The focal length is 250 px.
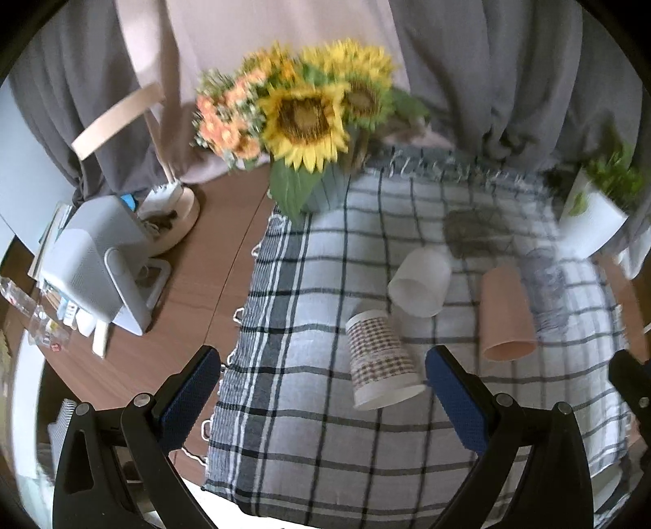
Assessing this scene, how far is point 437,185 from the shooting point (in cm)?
42.4

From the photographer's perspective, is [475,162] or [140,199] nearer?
[475,162]

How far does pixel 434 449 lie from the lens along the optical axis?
0.683ft

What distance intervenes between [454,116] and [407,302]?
1.303 feet

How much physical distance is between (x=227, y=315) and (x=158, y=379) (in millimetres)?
150

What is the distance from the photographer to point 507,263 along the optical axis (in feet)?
1.051

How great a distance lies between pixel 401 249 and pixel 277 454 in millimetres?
319

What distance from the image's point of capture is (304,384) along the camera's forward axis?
0.268 metres

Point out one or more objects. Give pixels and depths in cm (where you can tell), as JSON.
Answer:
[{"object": "pink cup", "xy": [507, 315], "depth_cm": 21.8}, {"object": "clear printed glass", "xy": [545, 281]}, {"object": "houndstooth paper cup", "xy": [381, 360], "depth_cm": 21.6}, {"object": "sunflower vase", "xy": [309, 122], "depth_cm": 21.4}, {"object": "white cup", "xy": [421, 281], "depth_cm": 25.1}]

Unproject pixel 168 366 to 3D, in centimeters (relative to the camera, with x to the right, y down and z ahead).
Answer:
(-22.2, 12.9, 29.4)

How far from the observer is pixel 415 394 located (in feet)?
0.753

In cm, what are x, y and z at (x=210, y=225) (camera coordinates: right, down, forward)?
(-21.5, -9.8, 43.7)

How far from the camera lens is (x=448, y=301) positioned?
0.302 meters

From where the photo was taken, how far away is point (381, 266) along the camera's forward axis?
343 mm

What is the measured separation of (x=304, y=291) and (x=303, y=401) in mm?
141

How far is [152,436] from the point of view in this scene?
0.048 metres

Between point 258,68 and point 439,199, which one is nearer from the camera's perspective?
point 258,68

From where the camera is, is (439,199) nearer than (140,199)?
Yes
